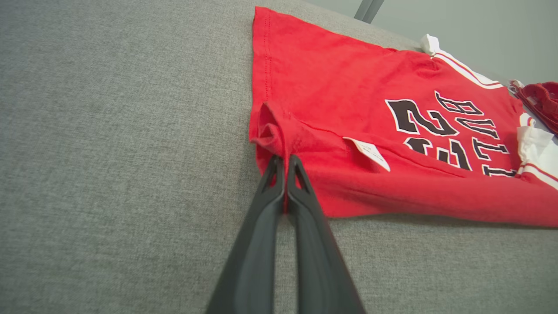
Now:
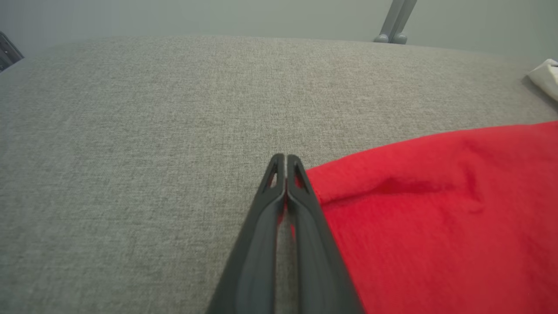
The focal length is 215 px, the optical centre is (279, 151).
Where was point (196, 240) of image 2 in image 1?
[205, 36]
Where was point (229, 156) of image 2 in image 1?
[226, 18]
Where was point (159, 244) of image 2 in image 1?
[186, 32]
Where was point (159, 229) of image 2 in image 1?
[187, 28]
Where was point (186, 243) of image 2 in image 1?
[200, 35]
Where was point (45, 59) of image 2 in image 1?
out of view
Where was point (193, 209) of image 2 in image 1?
[204, 27]
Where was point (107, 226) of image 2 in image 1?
[160, 21]
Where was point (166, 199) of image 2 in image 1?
[191, 21]
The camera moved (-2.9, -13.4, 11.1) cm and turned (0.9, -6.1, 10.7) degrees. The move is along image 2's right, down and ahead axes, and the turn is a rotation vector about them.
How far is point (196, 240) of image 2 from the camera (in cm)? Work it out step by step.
Same point in image 1: (205, 36)
Lens distortion: small
Without the rotation = (205, 36) rotated by (-0.9, 6.1, -10.7) degrees = (211, 57)
Shift in y = 57 - 240 = -183 px
Pixels from centre = 57 - 151 = -94 px
Depth = (focal length * move down - pixels from centre * move ahead) / shift = (215 * (-13.4) - (-94) * 11.1) / (-183) = (-2881 - (-1043.4)) / (-183) = -1837.6 / (-183) = 10.0 cm
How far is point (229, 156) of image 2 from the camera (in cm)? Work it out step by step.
Same point in image 1: (226, 18)
Lens distortion: small
Without the rotation = (226, 18) rotated by (-0.9, 6.1, -10.7) degrees = (228, 36)
Shift in y = 36 - 156 = -120 px
Pixels from centre = 36 - 151 = -115 px
Depth = (focal length * move down - pixels from centre * move ahead) / shift = (215 * (-13.4) - (-115) * 11.1) / (-120) = (-2881 - (-1276.5)) / (-120) = -1604.5 / (-120) = 13.4 cm
